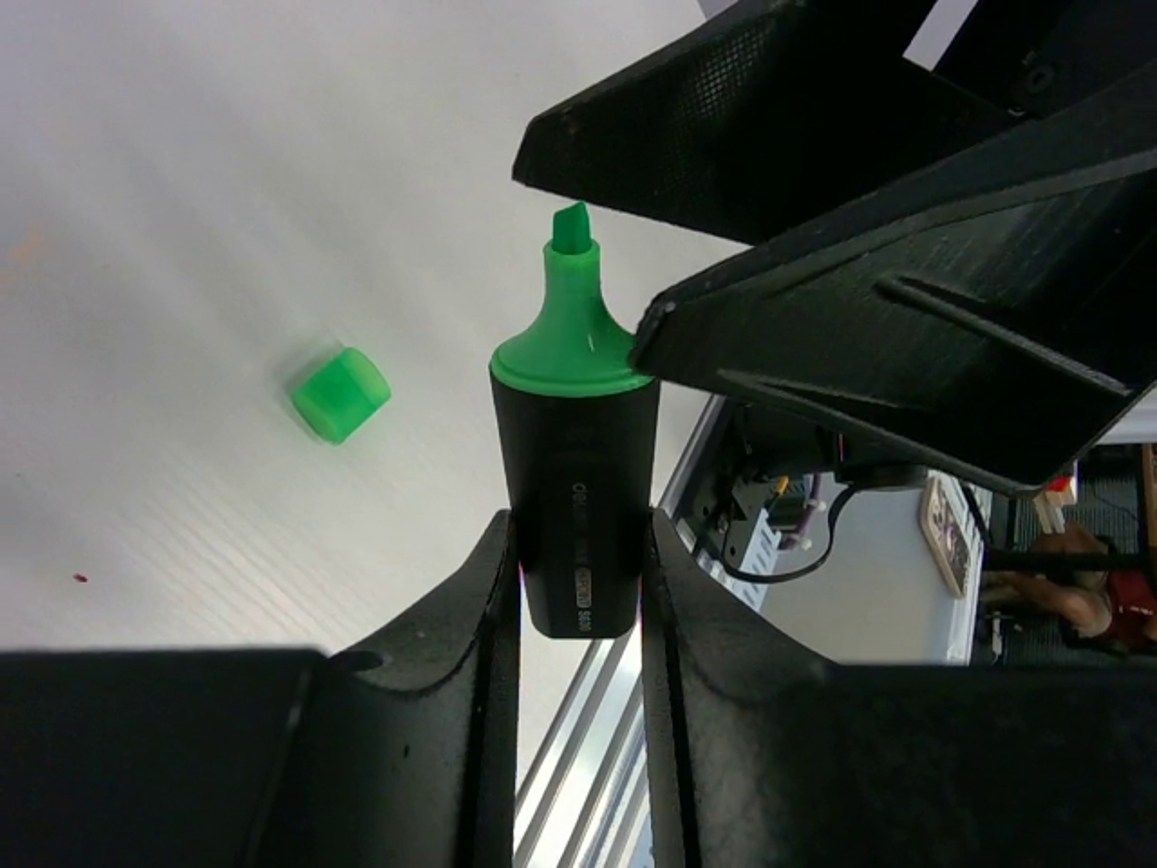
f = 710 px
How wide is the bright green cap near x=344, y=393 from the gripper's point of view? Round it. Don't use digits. three centimetres
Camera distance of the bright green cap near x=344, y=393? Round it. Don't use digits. twenty-seven centimetres
